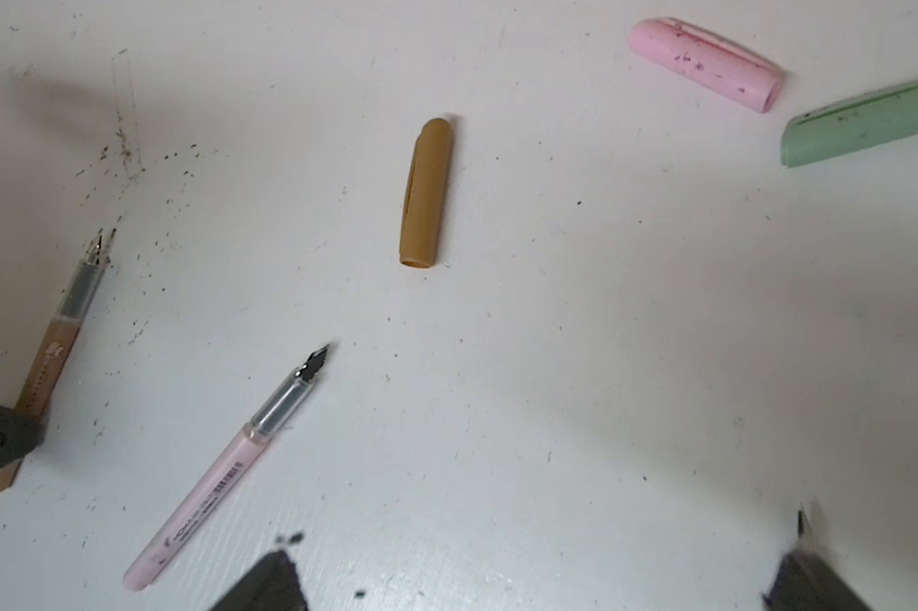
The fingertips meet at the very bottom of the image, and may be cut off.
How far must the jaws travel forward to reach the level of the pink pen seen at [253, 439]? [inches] About 4.9 inches, forward only.
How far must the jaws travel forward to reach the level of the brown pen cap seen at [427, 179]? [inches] About 6.7 inches, forward only.
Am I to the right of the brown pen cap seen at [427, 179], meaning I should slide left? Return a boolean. true
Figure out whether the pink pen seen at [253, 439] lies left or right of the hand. Looks like left.
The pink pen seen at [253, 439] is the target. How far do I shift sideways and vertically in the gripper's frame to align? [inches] It's 4.4 inches left and 3.5 inches down.
